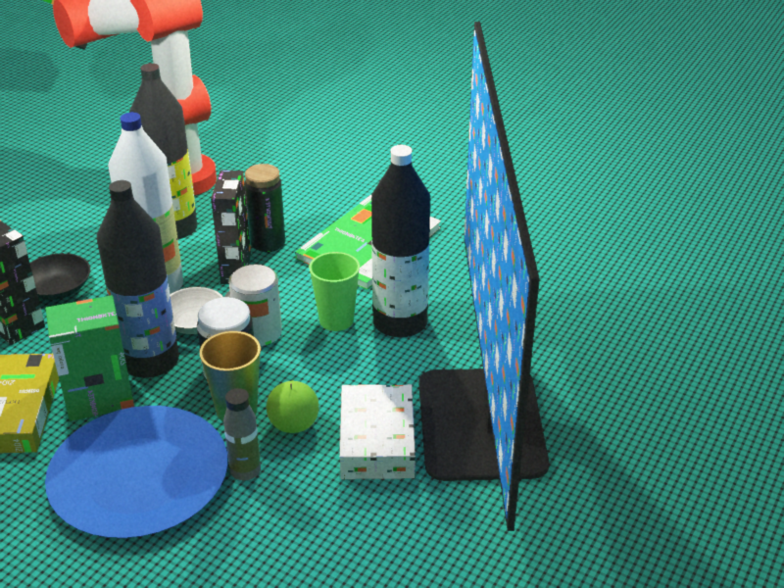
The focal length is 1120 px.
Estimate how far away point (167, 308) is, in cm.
163.1
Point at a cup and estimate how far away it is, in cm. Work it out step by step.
Pixel: (231, 356)
Opposite edges: (207, 379), (257, 370)
Apparent size = √((257 − 207)² + (379 − 370)²) = 51 px
Actual size ≈ 7.0 cm
Depth = focal length × actual size ÷ apparent size = 1120 × 7.0 ÷ 51 = 153.7 cm
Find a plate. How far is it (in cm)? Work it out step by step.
Pixel: (136, 471)
Opposite edges: (49, 500), (223, 442)
Apparent size = √((223 − 49)² + (500 − 442)²) = 183 px
Actual size ≈ 24.0 cm
Depth = focal length × actual size ÷ apparent size = 1120 × 24.0 ÷ 183 = 146.9 cm
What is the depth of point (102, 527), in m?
1.43
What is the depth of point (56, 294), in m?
1.79
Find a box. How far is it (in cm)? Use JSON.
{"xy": [230, 223], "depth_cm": 178.3}
